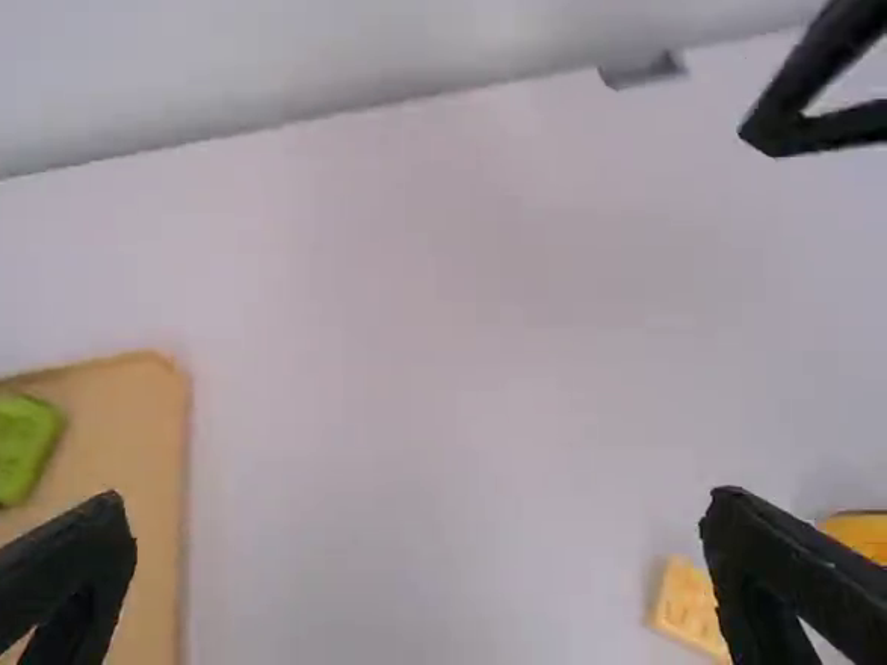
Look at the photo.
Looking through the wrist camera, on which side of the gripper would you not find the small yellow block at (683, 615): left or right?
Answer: Left
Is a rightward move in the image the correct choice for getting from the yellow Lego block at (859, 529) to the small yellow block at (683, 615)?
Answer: No
